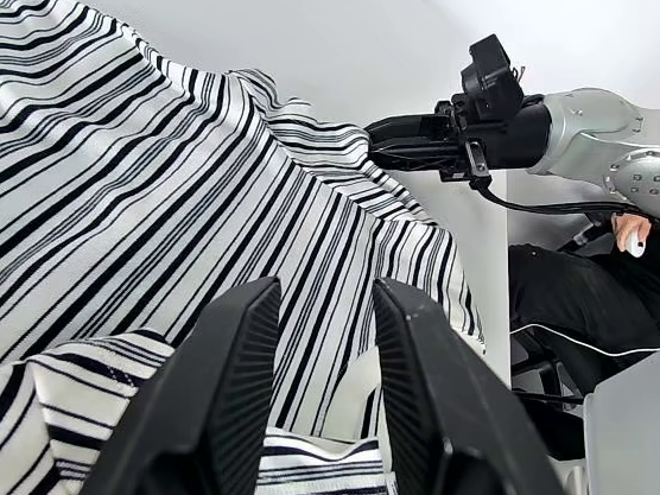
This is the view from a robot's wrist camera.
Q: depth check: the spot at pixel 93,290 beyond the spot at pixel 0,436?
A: Yes
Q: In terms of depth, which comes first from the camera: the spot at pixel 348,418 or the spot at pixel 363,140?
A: The spot at pixel 348,418
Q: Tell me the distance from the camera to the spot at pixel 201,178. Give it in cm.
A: 21.8 centimetres
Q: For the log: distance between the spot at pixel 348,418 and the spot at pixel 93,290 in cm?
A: 13.5 centimetres
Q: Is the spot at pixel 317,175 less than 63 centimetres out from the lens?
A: Yes
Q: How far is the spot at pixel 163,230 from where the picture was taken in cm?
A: 18.9 centimetres
